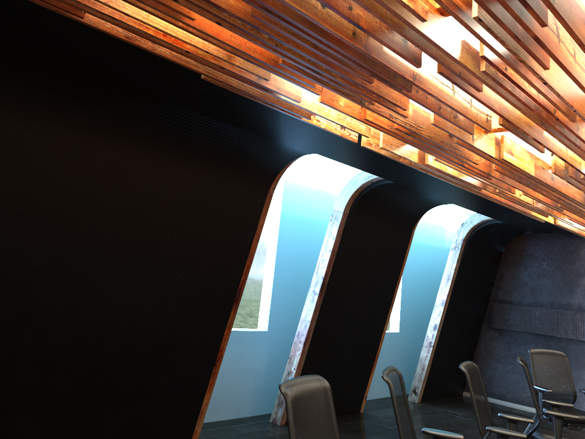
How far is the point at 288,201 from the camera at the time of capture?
25.8 feet

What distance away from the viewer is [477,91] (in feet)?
9.80

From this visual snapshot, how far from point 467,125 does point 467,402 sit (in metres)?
7.58

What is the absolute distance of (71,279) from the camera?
4.62 metres

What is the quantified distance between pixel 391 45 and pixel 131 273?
340 cm

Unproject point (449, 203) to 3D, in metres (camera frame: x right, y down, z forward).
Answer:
(2.22, -0.23, 7.63)

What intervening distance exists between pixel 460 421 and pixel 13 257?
6.79 meters

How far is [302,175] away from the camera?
8080mm

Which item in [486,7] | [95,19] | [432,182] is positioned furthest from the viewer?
[432,182]

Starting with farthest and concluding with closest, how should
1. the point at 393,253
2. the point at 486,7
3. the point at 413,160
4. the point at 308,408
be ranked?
the point at 393,253, the point at 413,160, the point at 308,408, the point at 486,7

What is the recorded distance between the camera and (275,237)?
25.4 ft

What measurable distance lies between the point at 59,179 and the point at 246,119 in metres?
1.57

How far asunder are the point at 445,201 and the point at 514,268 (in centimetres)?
364

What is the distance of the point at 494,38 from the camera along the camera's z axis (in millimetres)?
2436

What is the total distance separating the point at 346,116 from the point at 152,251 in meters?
2.30

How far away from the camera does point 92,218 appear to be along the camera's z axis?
4.58m

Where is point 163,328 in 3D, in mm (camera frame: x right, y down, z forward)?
(-1253, 1040, 5412)

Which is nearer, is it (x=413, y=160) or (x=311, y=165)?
(x=413, y=160)

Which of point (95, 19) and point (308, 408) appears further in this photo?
point (308, 408)

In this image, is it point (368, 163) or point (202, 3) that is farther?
point (368, 163)

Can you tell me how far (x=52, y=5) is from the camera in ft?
8.06

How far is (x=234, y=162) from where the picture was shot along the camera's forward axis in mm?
5365

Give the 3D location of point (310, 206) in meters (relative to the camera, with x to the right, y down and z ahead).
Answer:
(0.27, -0.20, 8.21)
